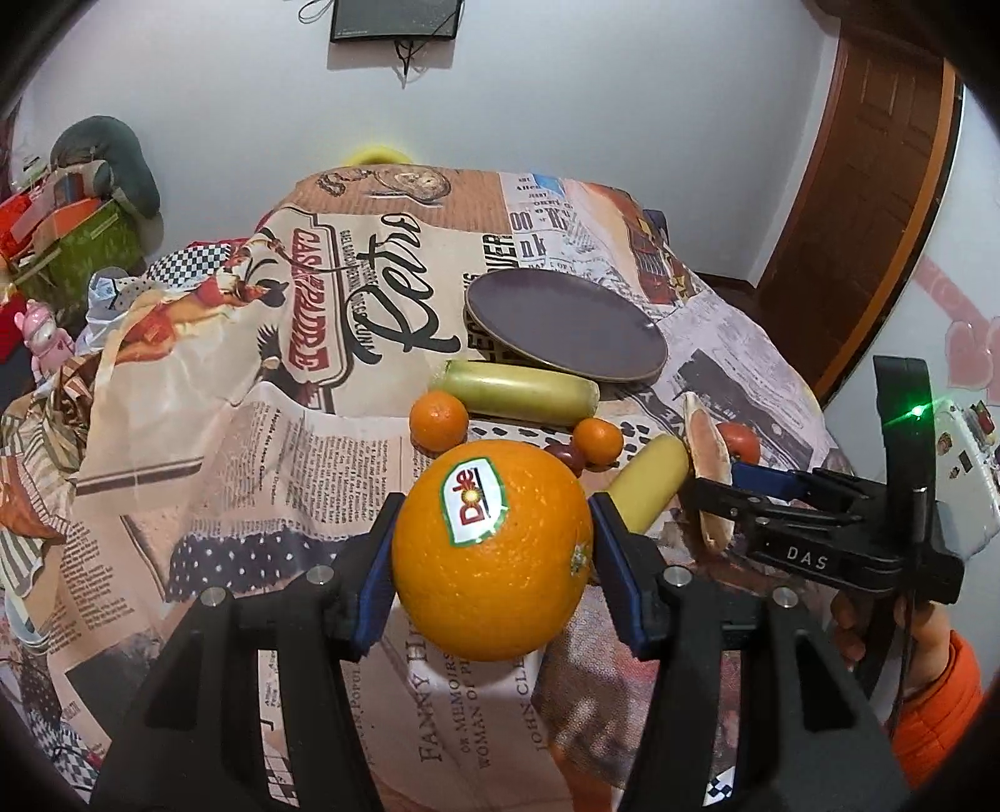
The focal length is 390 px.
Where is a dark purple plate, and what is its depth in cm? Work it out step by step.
Location: (567, 322)
Endpoints: (471, 283), (664, 363)
Span in the image = sqrt((664 - 471)**2 + (363 - 283)**2) = 209 px
Real span ~ 19.4 cm
Depth = focal length * real span / span in the image = 390 * 19.4 / 209 = 36.2 cm
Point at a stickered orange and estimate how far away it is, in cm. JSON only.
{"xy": [494, 531], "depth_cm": 8.6}
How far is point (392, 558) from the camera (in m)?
0.092
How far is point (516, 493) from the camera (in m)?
0.093
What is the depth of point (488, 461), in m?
0.101
